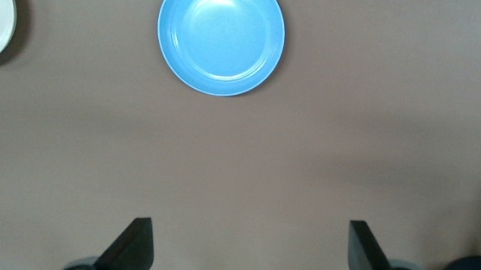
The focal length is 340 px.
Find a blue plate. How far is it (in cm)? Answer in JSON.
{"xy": [220, 19], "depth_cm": 52.9}
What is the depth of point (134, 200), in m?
0.61
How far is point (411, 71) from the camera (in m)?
0.54
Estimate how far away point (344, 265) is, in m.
0.63
